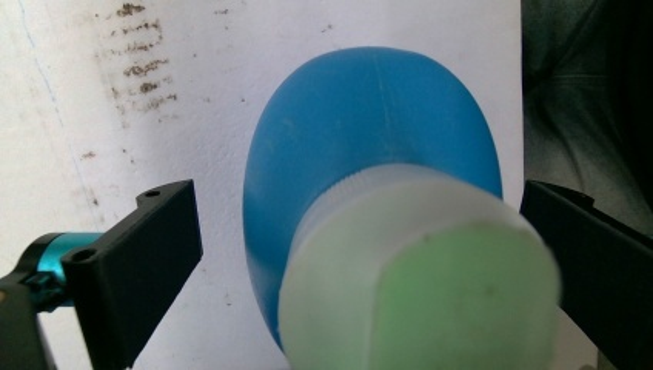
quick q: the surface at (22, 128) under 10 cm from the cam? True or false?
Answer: false
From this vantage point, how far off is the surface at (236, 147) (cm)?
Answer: around 21.7 cm
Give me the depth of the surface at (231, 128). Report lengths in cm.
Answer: around 21.5 cm
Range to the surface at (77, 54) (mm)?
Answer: around 203 mm
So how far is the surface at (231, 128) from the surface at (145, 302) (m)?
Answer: around 0.155 m
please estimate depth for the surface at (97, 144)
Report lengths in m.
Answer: around 0.214 m
